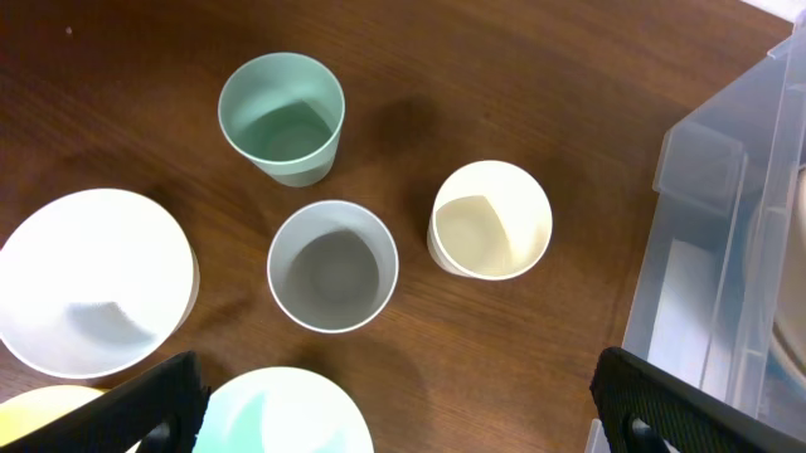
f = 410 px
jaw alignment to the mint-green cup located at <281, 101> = Left by 91 mm / up by 23 mm
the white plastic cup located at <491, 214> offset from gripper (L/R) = Right by 70 mm
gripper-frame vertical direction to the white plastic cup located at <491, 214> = Down
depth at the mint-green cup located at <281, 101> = 305 mm
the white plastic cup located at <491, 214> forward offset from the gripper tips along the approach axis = 227 mm
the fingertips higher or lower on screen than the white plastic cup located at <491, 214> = Lower
